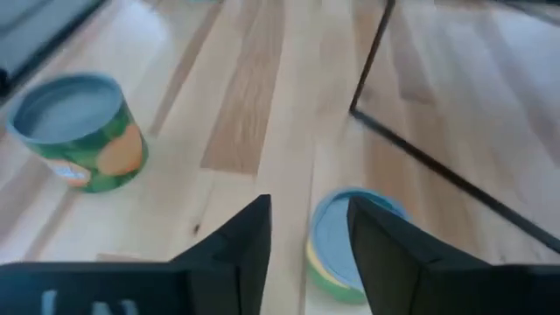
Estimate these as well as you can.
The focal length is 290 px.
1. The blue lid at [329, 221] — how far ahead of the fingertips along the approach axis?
0.056 metres
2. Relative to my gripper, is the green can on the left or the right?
left
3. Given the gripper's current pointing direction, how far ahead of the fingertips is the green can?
0.084 metres
